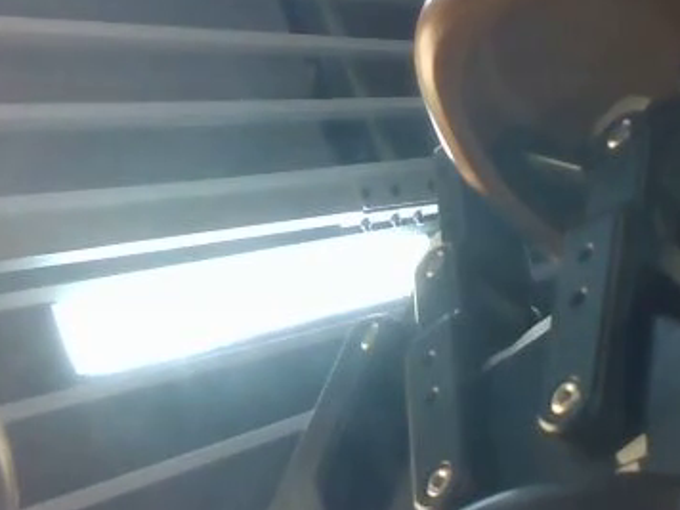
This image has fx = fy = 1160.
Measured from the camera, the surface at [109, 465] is 79.5in away.
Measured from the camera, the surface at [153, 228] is 80.5in away.
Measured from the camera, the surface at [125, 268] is 78.9in away.
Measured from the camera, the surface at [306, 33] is 116.9in away.
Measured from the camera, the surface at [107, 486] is 76.3in away.
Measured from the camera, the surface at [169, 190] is 82.4in away.
